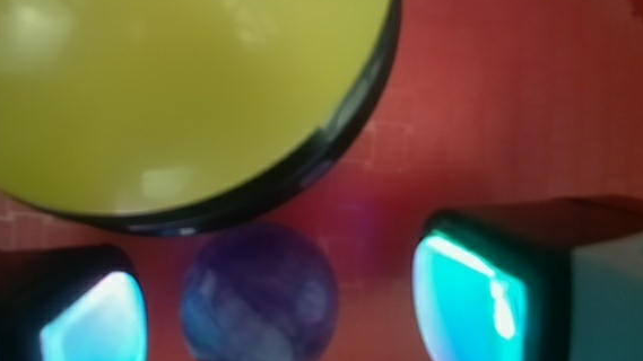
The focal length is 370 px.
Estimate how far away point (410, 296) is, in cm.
7.8
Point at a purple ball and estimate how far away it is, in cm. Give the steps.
Position in the image: (259, 306)
Endpoints: (180, 306), (337, 306)
Size in the image = 337 - 180 = 157 px
Actual size ~ 2.4 cm
Depth = focal length * actual size / size in the image = 370 * 2.4 / 157 = 5.7 cm
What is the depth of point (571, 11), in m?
0.081
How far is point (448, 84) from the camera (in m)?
0.079
